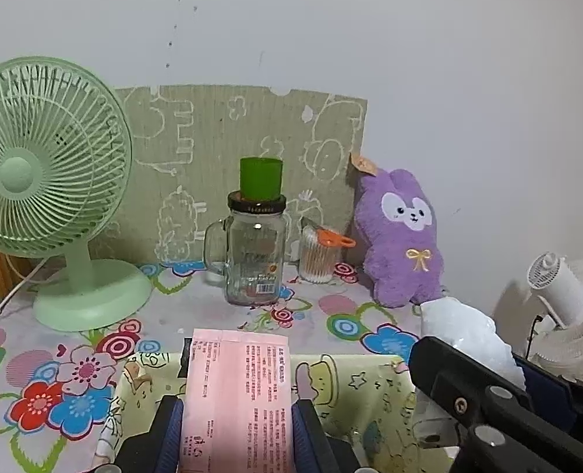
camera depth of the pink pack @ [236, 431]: 4.0 inches
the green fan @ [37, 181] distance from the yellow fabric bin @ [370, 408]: 13.5 inches
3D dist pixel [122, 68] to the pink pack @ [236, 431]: 20.1 inches
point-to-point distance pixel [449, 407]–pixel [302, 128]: 19.5 inches
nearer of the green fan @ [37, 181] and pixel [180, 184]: the green fan @ [37, 181]
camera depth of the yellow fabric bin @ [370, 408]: 9.7 inches
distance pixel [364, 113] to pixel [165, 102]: 11.8 inches
